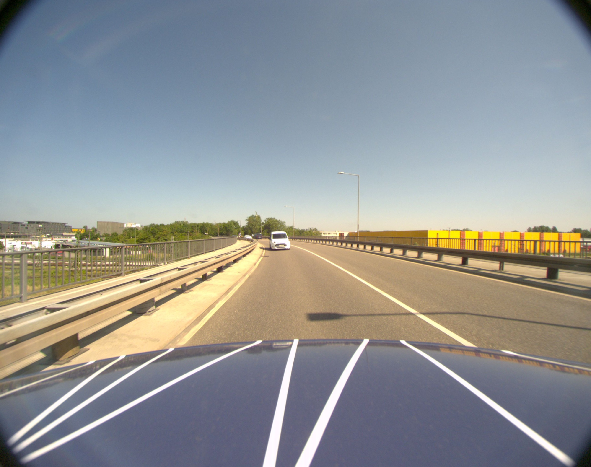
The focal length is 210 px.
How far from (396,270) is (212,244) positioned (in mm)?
12282

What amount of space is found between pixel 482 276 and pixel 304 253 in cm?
1156

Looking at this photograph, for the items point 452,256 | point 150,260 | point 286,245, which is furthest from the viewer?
point 286,245

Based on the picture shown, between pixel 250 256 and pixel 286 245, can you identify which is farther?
pixel 286 245

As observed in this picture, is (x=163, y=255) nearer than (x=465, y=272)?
No

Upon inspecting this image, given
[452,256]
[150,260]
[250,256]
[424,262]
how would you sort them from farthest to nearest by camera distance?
[250,256] → [424,262] → [452,256] → [150,260]

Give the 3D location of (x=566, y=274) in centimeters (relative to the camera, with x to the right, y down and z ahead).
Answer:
(662, 96, 509)

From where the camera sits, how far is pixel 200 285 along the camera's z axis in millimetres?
6237

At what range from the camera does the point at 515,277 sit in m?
6.96

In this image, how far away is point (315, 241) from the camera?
33085 millimetres

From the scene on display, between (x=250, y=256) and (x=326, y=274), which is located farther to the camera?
(x=250, y=256)

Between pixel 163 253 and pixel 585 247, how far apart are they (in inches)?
603

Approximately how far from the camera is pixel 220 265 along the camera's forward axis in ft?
22.1

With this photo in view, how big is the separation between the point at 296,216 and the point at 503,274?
155 ft

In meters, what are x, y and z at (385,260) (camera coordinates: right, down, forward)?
(5.33, 1.44, 12.40)

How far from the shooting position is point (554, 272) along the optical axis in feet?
17.5

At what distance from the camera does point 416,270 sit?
29.5 ft

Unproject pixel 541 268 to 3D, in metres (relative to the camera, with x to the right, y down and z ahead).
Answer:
(6.64, 0.90, 5.63)

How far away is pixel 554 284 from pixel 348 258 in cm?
876

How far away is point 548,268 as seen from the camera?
5398 mm

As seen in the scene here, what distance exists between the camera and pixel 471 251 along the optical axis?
1091 cm

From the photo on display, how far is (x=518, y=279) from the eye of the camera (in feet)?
21.6

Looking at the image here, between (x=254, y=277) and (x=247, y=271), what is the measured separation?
4.41 ft
